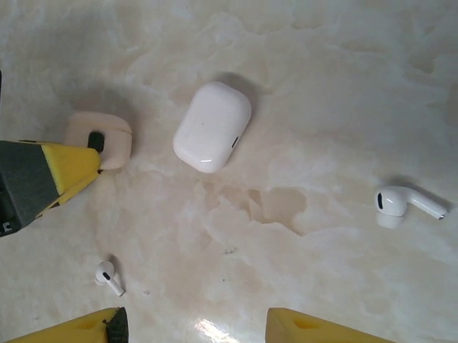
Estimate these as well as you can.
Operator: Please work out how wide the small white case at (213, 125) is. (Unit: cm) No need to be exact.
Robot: 4 cm
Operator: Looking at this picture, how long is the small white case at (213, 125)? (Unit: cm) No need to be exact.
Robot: 6 cm
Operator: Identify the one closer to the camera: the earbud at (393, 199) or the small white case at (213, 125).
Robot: the earbud
